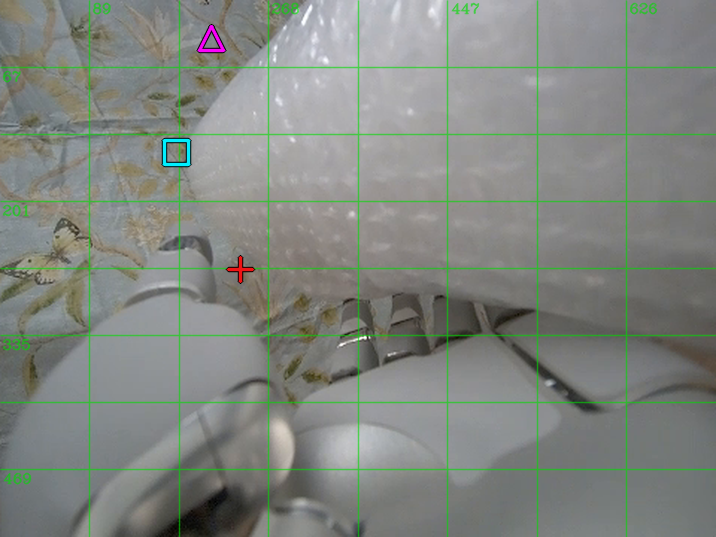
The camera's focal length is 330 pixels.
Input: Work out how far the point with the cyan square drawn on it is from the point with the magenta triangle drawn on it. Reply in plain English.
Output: I get 25.3 cm.
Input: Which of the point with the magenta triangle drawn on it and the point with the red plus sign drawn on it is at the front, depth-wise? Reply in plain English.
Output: It looks like the point with the red plus sign drawn on it is nearer.
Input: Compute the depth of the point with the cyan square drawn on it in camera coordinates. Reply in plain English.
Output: Its depth is about 49.9 cm.
